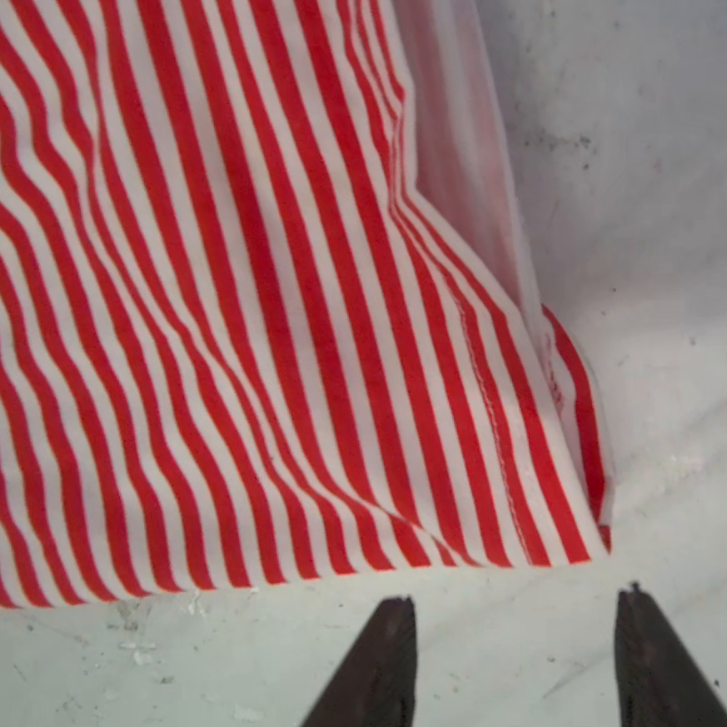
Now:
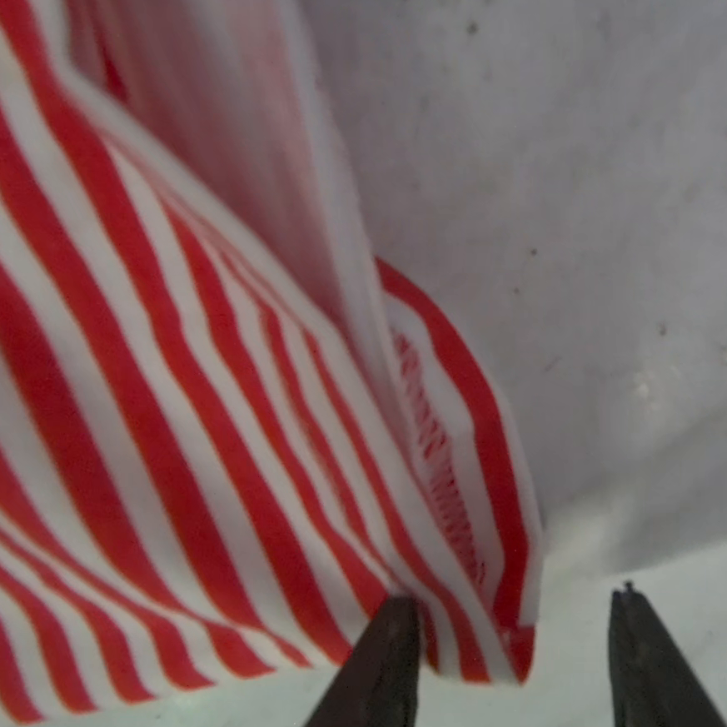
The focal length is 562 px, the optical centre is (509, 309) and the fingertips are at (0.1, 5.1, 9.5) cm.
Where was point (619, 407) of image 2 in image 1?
[665, 392]
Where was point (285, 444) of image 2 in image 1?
[460, 401]
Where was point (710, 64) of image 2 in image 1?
[718, 187]
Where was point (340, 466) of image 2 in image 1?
[494, 413]
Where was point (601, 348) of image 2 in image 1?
[654, 352]
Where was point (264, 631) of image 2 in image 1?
[426, 533]
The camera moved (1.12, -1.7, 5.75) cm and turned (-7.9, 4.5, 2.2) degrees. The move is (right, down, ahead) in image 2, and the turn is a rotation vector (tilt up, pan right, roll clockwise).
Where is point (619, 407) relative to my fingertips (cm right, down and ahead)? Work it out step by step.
Same point in image 1: (665, 392)
Lens distortion: small
With the camera's turn undone = (665, 392) rotated by (7.9, -4.5, -2.2) degrees = (619, 308)
Disparity in y = 308 − 407 = -99 px
Pixels from centre = 308 − 309 = -1 px
Depth = (focal length × move down − pixels from centre × move ahead) ÷ disparity = (562 × (-1.7) − (-1) × 5.75) ÷ (-99) = (-955.4 − (-5.75)) ÷ (-99) = -949.65 ÷ (-99) = 9.6 cm
Right of the camera = (x − centre x) × depth ÷ focal length = (619 − 509) × 9.6 ÷ 562 = 1.9 cm
Down from the camera = (y − centre y) × depth ÷ focal length = (407 − 309) × 9.6 ÷ 562 = 1.7 cm
Offset = (right, down, depth) − fingertips = (1.9, 1.7, 9.6) − (0.1, 5.1, 9.5) = (1.8, -3.4, 0.1) cm
If I closed now, would that point be between the fingertips? no
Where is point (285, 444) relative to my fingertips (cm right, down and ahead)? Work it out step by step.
Same point in image 1: (460, 401)
Lens distortion: small
With the camera's turn undone = (460, 401) rotated by (7.9, -4.5, -2.2) degrees = (418, 326)
Disparity in x = 418 − 285 = 133 px
Pixels from centre = 418 − 509 = -91 px
Depth = (focal length × move right − pixels from centre × move ahead) ÷ disparity = (562 × 1.12 − (-91) × 5.75) ÷ 133 = (629.44 − (-523.25)) ÷ 133 = 1152.69 ÷ 133 = 8.7 cm
Right of the camera ≈ -3.5 cm
Down from the camera ≈ 1.9 cm
Offset = (right, down, depth) − fingertips = (-3.5, 1.9, 8.7) − (0.1, 5.1, 9.5) = (-3.6, -3.2, -0.8) cm
If I closed now, would that point be between the fingertips? no
